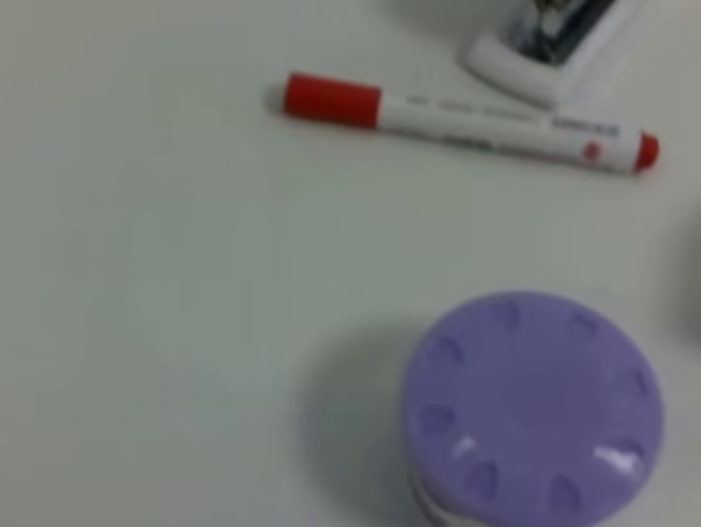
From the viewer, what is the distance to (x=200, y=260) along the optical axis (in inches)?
17.15

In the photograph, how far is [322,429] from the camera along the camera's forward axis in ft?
1.313

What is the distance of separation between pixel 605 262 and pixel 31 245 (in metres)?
0.214

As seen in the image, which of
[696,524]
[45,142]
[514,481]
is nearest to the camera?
[514,481]

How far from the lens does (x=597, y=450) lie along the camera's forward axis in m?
0.345

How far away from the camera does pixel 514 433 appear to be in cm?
34.5

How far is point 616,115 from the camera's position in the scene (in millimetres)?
481

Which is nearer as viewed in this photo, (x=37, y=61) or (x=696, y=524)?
(x=696, y=524)

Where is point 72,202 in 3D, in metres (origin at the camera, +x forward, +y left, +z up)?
(0.449, 0.107, 0.024)

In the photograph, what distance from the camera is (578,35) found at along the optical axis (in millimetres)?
483

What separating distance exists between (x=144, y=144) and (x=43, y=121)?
0.142ft

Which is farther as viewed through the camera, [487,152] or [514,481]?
[487,152]

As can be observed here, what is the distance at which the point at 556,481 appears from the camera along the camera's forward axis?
33.9 cm

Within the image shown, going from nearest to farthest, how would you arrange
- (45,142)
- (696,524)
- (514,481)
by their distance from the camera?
(514,481), (696,524), (45,142)

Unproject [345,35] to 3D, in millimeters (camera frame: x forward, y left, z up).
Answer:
(503, 2, 97)

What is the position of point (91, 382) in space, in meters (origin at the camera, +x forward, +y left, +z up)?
(0.406, 0.090, -0.041)

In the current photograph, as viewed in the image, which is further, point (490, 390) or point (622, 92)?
point (622, 92)

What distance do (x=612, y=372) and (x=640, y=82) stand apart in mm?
176

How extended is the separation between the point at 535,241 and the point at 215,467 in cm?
14.8

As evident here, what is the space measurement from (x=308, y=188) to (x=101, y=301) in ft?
0.300

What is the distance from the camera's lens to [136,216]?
446mm

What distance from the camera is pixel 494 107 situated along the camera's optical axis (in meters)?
0.479

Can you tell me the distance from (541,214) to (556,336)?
0.101 meters
